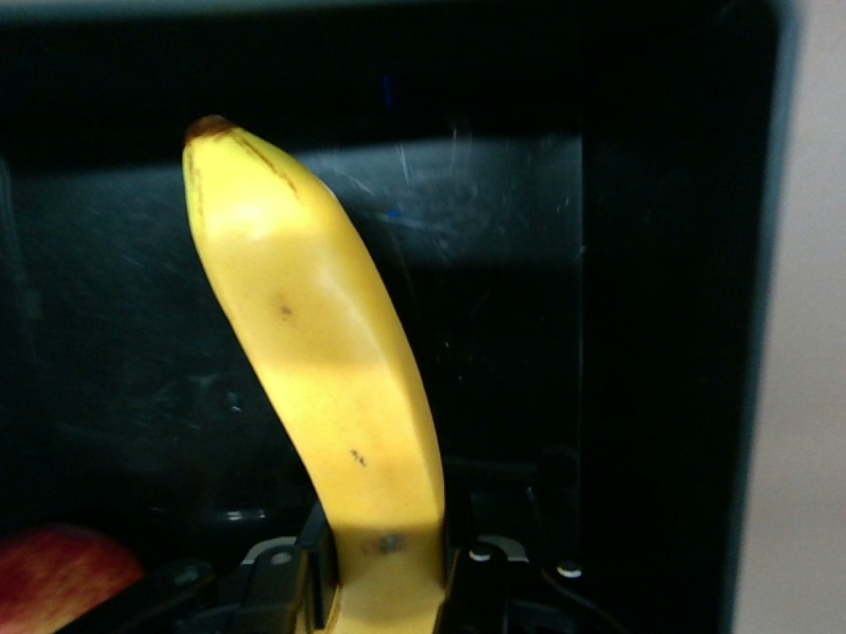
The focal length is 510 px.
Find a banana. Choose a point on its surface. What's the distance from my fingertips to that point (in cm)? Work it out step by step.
Where the fingertips would meet: pixel (394, 516), depth ≈ 16.4 cm
Banana: pixel (288, 267), depth ≈ 10.8 cm
Forward = object depth − fingertip depth = 10.8 − 16.4 = -5.6 cm
Right of the fingertips ≈ -1.9 cm
Down from the fingertips ≈ -7.4 cm
Distance = √(forward² + right² + down²) = √((-5.6)² + (-1.9)² + (-7.4)²) = 9.5 cm
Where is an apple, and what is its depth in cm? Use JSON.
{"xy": [60, 568], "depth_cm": 19.7}
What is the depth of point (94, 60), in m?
0.129
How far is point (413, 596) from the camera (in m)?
0.138
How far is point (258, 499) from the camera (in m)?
0.232
